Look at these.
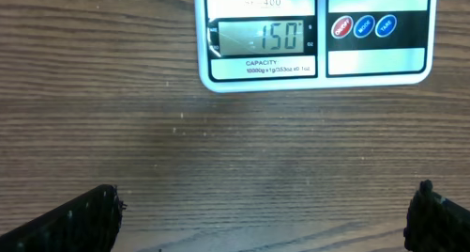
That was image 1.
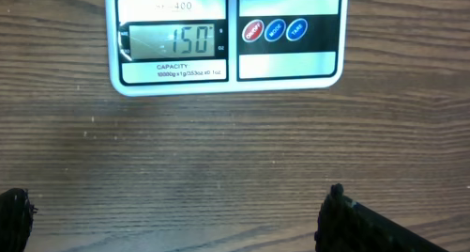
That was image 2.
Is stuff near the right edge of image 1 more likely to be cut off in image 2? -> no
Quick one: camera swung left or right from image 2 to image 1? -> left
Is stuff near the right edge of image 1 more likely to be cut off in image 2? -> no
